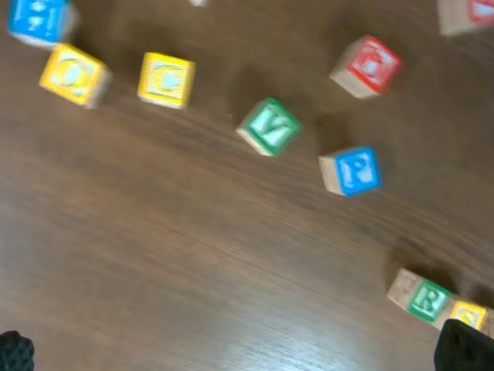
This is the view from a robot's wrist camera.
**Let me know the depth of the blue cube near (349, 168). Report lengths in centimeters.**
28.9 cm

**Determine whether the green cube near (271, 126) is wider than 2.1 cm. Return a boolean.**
true

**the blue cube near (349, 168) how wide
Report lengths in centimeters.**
3.9 cm

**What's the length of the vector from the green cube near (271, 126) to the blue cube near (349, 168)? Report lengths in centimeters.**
6.8 cm

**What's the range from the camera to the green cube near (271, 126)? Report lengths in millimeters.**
276 mm

